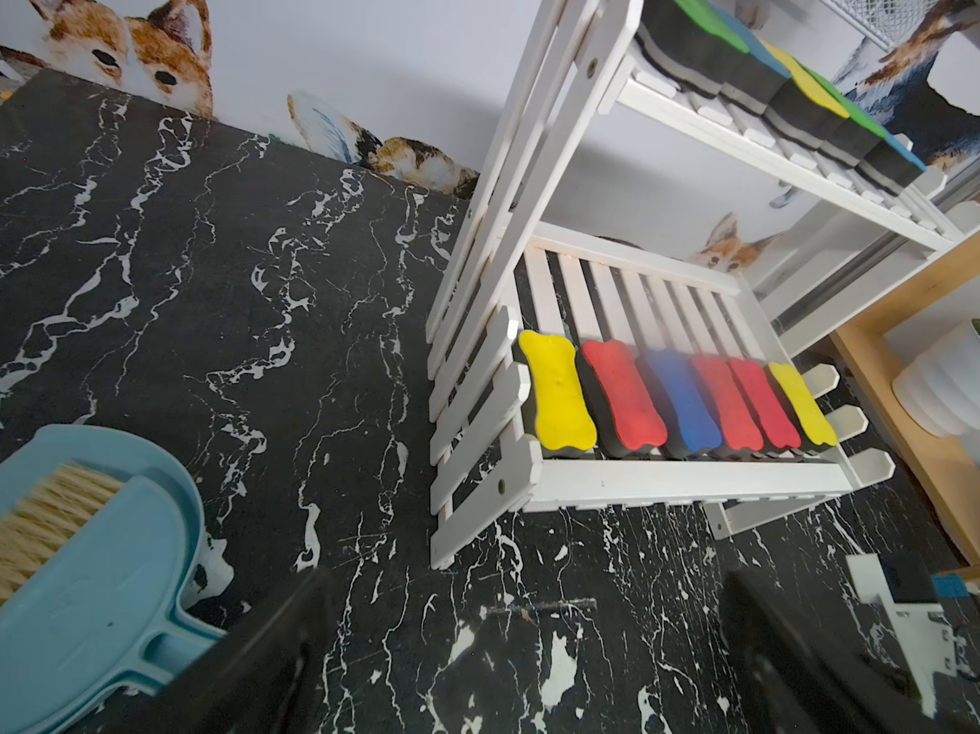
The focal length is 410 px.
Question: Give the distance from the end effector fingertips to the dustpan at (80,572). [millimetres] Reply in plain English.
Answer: The gap between the jaw tips and the dustpan at (80,572) is about 262 millimetres.

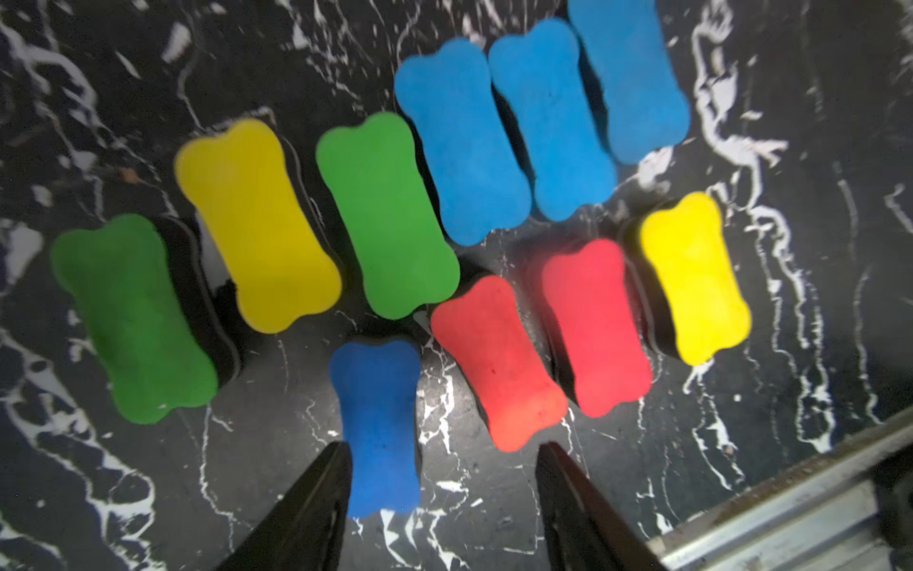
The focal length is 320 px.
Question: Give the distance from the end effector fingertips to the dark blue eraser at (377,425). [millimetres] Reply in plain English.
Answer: The gap between the jaw tips and the dark blue eraser at (377,425) is about 45 millimetres.

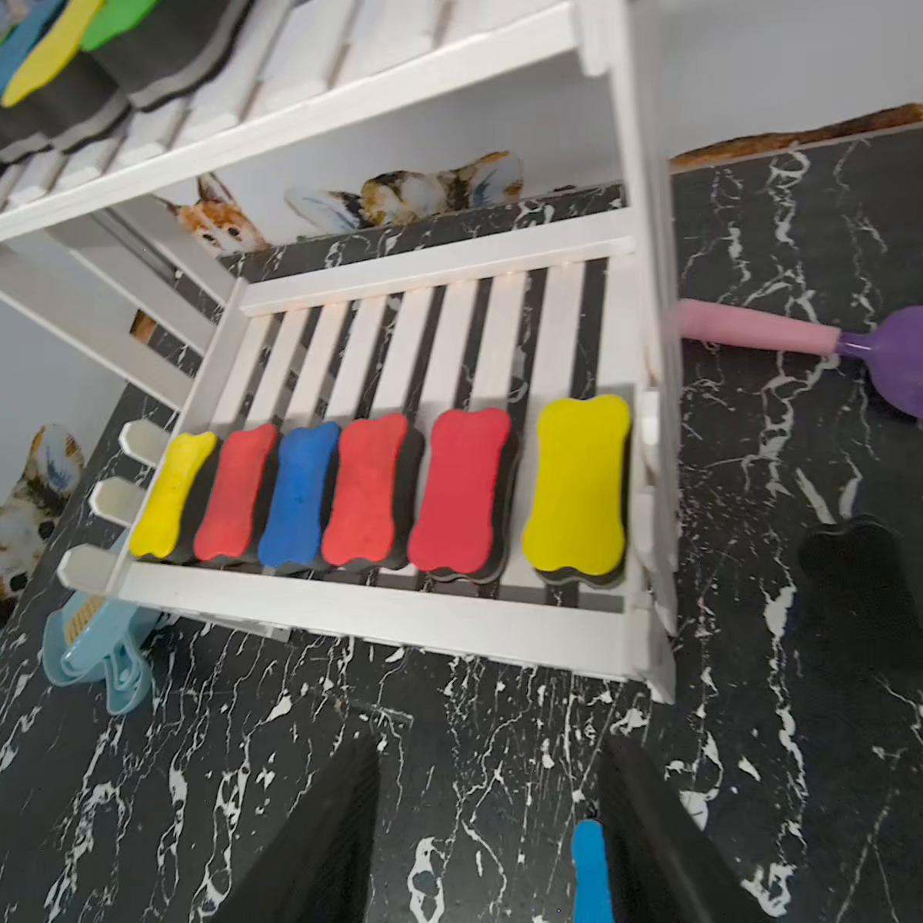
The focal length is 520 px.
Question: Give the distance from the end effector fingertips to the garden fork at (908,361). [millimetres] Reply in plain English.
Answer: The gap between the jaw tips and the garden fork at (908,361) is about 347 millimetres.

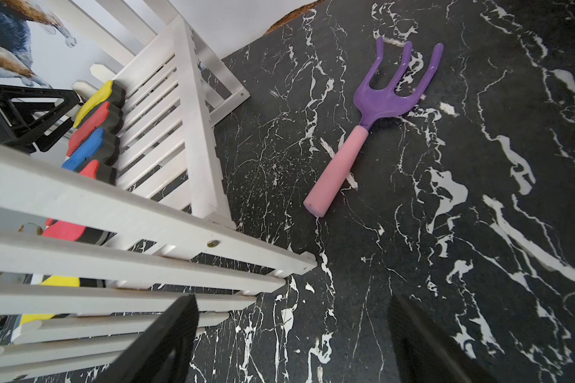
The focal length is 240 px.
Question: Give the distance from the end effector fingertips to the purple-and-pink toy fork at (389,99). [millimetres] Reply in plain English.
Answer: The gap between the jaw tips and the purple-and-pink toy fork at (389,99) is about 243 millimetres.

